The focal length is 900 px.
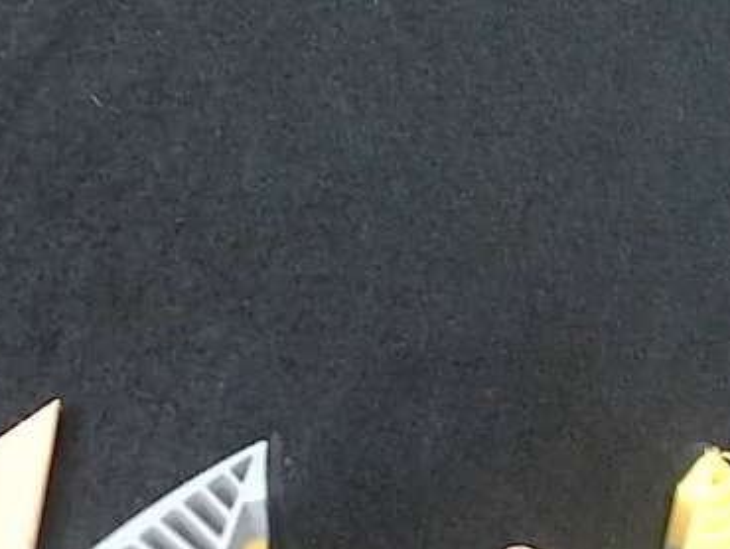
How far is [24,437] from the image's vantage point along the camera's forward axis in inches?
6.26

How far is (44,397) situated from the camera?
165 millimetres

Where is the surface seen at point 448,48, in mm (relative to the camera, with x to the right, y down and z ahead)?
(21, -56, 229)

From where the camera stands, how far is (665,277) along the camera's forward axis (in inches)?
8.92

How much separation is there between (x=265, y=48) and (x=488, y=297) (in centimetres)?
7.7

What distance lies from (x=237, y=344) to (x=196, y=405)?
16mm

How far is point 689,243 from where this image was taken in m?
0.233

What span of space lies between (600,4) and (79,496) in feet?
0.611

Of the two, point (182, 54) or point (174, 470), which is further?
point (182, 54)

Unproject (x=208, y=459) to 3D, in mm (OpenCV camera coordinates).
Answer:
(-30, 36, 171)

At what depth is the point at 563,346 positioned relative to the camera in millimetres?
209

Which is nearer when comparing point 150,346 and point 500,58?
point 150,346

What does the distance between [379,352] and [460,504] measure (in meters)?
0.036

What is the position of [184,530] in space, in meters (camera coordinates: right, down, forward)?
(-0.022, 0.031, 0.105)

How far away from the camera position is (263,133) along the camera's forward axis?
0.202 meters

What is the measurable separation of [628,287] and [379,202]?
0.066m

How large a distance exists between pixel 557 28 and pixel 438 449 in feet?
0.395

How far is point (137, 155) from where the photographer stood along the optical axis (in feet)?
0.621

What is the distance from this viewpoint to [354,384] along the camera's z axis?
18.8 cm

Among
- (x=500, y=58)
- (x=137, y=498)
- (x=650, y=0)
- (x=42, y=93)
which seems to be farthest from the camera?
(x=650, y=0)

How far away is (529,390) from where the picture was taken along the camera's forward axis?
202 mm

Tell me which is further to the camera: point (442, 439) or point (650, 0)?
point (650, 0)

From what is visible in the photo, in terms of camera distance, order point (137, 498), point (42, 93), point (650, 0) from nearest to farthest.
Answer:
point (137, 498), point (42, 93), point (650, 0)
